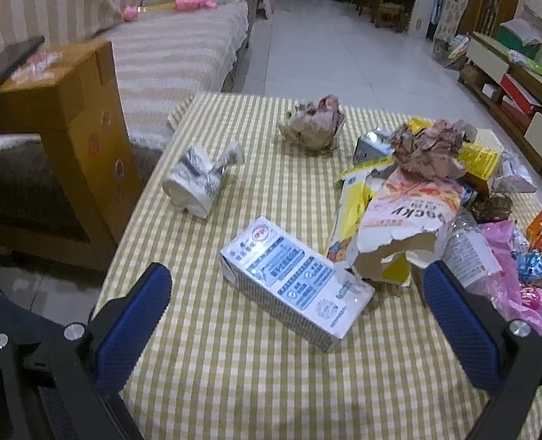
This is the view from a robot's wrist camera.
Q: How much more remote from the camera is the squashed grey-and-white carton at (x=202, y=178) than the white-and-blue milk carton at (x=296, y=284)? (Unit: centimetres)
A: 5.2 cm behind.
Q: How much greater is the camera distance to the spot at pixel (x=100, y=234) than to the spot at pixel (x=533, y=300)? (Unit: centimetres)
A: 13.0 cm, approximately.
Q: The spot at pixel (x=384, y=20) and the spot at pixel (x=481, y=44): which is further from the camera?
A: That's the spot at pixel (x=384, y=20).
